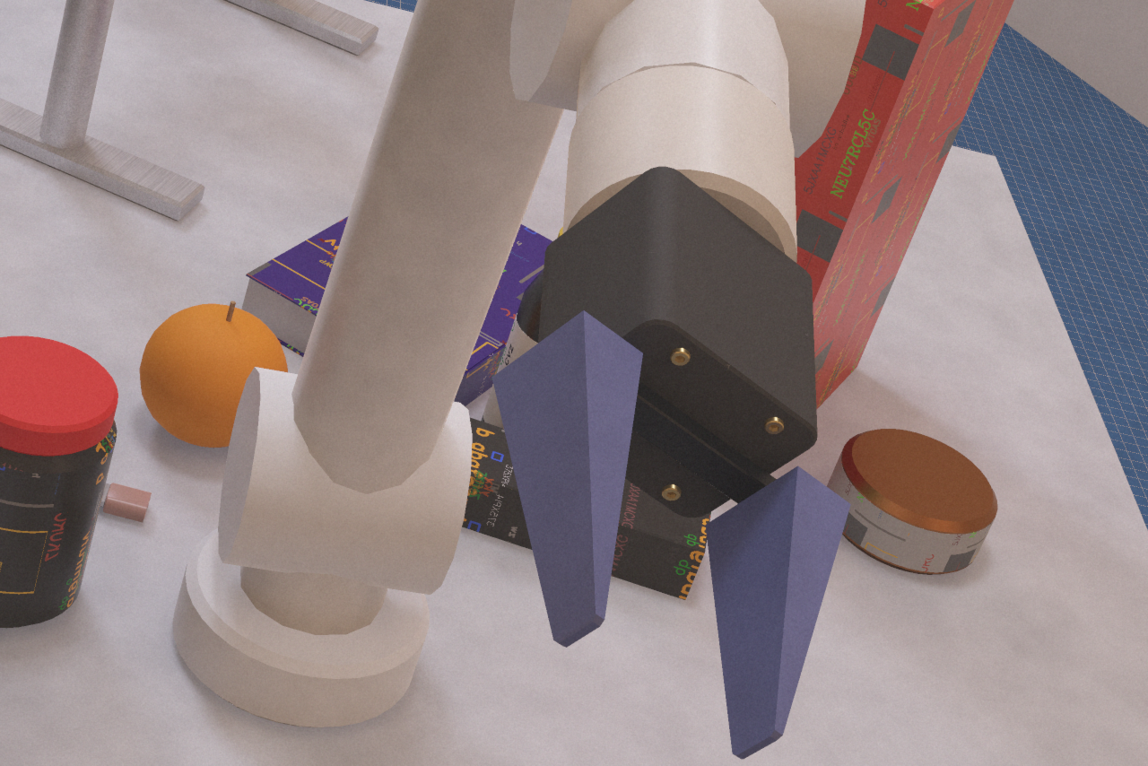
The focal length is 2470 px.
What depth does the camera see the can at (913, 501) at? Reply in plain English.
The camera sees the can at (913, 501) at a depth of 1.24 metres.

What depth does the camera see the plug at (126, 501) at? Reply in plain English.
The camera sees the plug at (126, 501) at a depth of 1.10 metres.

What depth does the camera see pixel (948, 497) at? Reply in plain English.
The camera sees pixel (948, 497) at a depth of 1.26 metres.

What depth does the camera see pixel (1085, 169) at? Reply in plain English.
The camera sees pixel (1085, 169) at a depth of 3.90 metres.

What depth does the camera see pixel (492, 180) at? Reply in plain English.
The camera sees pixel (492, 180) at a depth of 0.88 metres.

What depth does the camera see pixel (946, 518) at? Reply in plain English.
The camera sees pixel (946, 518) at a depth of 1.24 metres.

